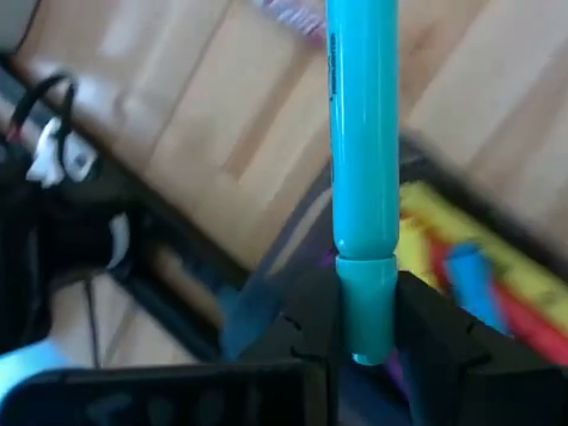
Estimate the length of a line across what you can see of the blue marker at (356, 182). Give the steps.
Real size: about 1.4 cm
Opposite edges: (332, 182), (397, 182)
Size in pixels = 397 - 332 = 65 px
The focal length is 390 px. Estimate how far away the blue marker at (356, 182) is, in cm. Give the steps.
Depth = focal length * real size / size in pixels = 390 * 1.4 / 65 = 8.4 cm
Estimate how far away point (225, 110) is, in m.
0.26
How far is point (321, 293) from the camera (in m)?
0.09
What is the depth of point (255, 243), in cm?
26.7
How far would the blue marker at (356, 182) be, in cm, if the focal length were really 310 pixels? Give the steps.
Depth = focal length * real size / size in pixels = 310 * 1.4 / 65 = 6.7 cm
